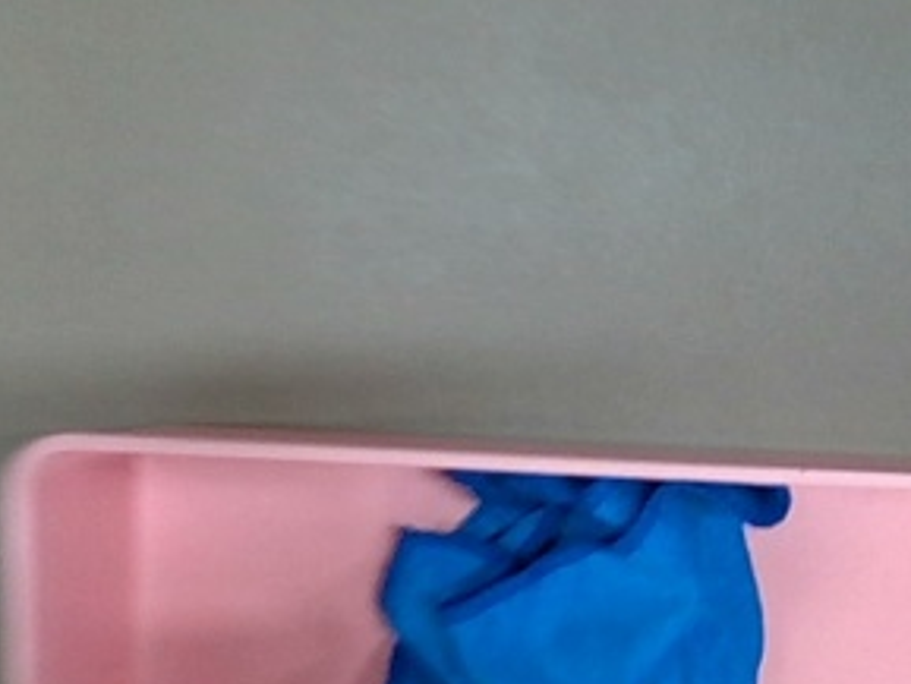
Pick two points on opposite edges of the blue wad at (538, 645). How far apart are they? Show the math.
Real size ≈ 11.7 cm
Endpoints: (396, 639), (761, 656)
Apparent size = √((761 - 396)² + (656 - 639)²) = 365 px
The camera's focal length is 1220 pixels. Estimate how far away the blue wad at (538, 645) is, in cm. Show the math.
Depth = focal length · real size / apparent size = 1220 · 11.7 / 365 = 39.1 cm
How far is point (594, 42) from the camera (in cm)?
38.6
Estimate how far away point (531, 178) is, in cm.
39.1
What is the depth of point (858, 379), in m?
0.410
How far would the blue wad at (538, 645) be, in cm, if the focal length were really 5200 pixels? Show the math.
Depth = focal length · real size / apparent size = 5200 · 11.7 / 365 = 166.7 cm
